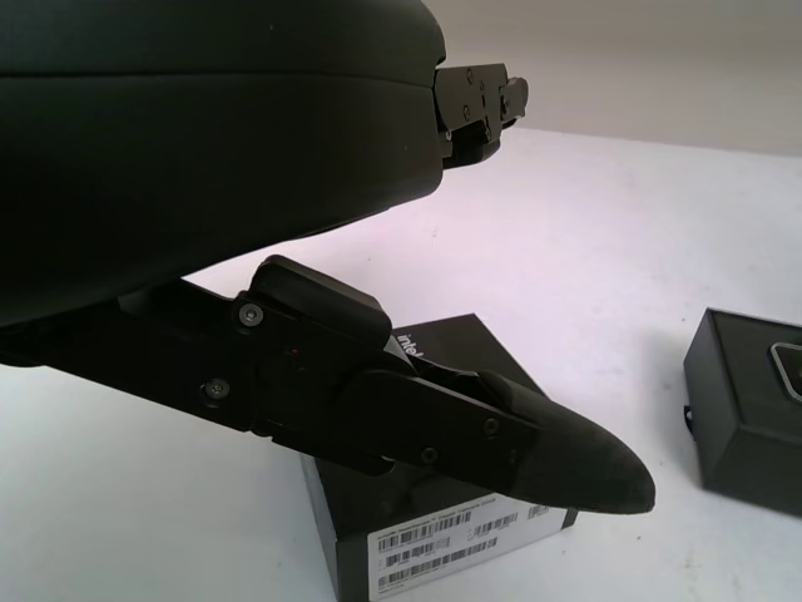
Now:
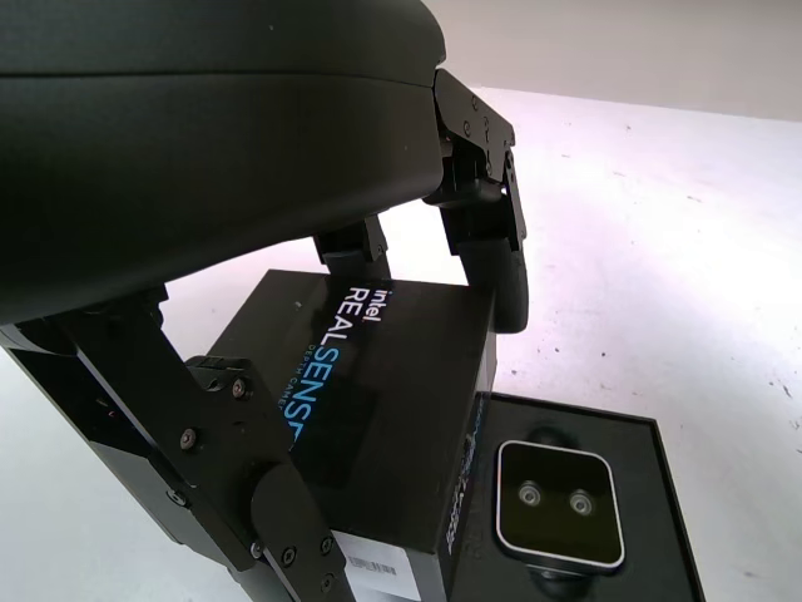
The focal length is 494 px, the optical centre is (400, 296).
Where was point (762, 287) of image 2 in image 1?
out of view
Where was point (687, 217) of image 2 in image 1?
out of view
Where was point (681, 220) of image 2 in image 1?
out of view
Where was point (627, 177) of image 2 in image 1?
out of view
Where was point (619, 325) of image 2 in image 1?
out of view
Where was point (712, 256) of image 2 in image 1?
out of view
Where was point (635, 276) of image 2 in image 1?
out of view
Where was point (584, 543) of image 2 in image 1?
out of view
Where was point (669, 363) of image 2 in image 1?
out of view
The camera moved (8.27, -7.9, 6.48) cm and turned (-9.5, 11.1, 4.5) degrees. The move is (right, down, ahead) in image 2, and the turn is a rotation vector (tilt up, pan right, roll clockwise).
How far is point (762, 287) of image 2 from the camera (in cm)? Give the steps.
Match in image 1: out of view, so can't triangulate
Estimated depth ≈ 31.4 cm
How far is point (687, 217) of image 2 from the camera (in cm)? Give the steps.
Match in image 1: out of view, so can't triangulate
Estimated depth ≈ 37.3 cm
